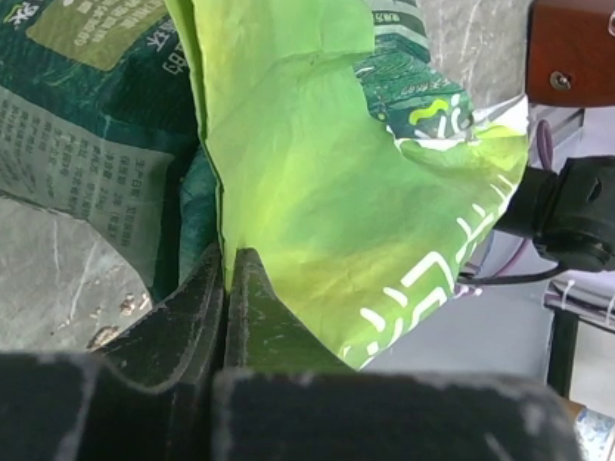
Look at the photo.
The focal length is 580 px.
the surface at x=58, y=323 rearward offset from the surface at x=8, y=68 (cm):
10.7
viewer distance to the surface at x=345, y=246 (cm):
17.3
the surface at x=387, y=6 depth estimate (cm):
21.8
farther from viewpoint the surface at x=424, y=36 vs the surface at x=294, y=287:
surface at x=424, y=36
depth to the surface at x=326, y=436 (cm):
3.2
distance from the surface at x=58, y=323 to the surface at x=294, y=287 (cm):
14.9
